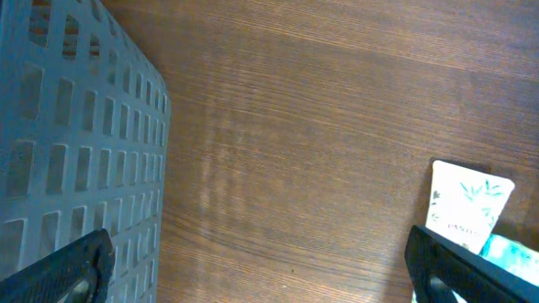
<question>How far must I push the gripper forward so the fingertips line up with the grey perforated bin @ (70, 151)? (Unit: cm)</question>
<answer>7.6 cm.</answer>
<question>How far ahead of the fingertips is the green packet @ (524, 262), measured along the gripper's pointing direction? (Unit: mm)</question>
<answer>145 mm.</answer>
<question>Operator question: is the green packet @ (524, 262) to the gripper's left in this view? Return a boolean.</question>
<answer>False</answer>
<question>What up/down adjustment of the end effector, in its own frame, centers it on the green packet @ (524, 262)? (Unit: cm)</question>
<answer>Down by 17.3 cm.</answer>
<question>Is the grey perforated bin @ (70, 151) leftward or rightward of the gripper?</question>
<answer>Left.</answer>
